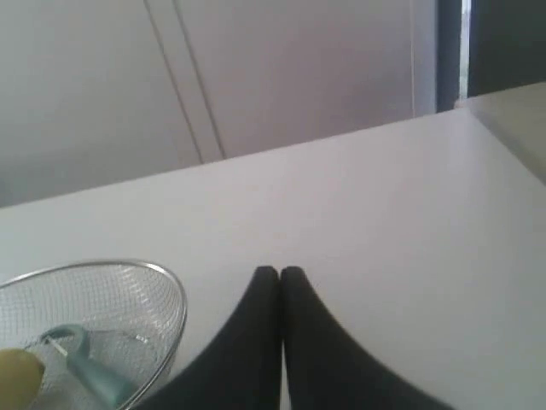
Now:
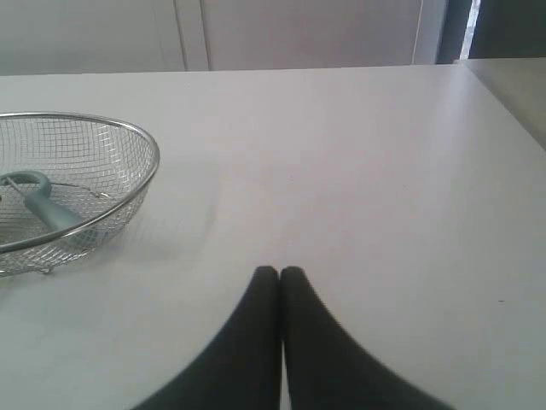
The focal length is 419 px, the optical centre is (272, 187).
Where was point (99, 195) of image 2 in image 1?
[134, 338]
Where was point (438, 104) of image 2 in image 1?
[448, 164]
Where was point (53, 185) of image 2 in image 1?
[90, 335]
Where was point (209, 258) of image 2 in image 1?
hidden
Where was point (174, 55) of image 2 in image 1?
[181, 140]
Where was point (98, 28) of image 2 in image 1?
[107, 131]
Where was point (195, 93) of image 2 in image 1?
[208, 194]
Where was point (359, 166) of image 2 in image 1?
[383, 256]
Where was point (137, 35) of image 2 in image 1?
[144, 129]
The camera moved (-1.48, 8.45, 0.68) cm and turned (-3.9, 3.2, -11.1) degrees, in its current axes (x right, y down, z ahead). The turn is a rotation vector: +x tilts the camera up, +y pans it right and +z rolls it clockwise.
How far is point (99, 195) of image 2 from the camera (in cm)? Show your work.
Match in image 1: (134, 338)
Lens distortion: small
Without the rotation = (134, 338) rotated by (3.9, -3.2, 11.1) degrees = (87, 278)
Shift in y = 278 - 195 = 83 px
Pixels from centre = 278 - 187 = 91 px
Depth = (focal length * move down - pixels from centre * move ahead) / shift = (419 * 8.45 - 91 * 0.68) / 83 = (3540.55 - 61.88) / 83 = 3478.67 / 83 = 41.9 cm
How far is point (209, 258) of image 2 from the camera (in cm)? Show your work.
Match in image 1: hidden, so can't triangulate
Depth ≈ 34.6 cm
